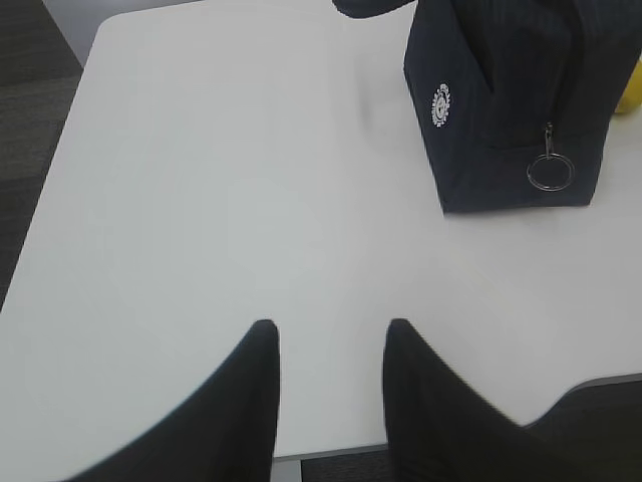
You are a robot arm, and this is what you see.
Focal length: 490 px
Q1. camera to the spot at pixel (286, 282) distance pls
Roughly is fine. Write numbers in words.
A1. thirty-four centimetres

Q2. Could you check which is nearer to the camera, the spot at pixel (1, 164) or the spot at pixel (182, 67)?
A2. the spot at pixel (182, 67)

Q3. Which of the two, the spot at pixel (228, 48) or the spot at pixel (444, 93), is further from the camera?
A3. the spot at pixel (228, 48)

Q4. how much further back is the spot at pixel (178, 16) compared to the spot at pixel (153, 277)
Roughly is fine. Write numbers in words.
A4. twenty-two centimetres

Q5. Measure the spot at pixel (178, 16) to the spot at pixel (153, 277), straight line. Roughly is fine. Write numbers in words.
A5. thirty-six centimetres

